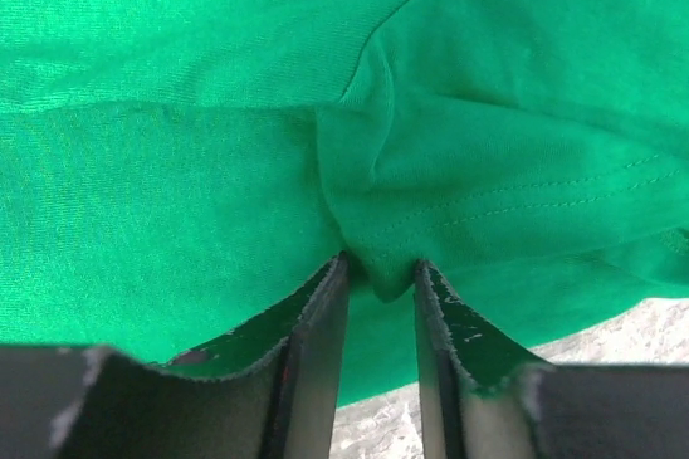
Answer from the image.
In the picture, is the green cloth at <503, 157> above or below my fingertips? The green cloth at <503, 157> appears above the fingertips in the picture.
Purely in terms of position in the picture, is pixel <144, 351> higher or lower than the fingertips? Pixel <144, 351> is lower in the picture.
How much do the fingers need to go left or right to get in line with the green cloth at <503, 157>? My estimate is 3.6cm right.
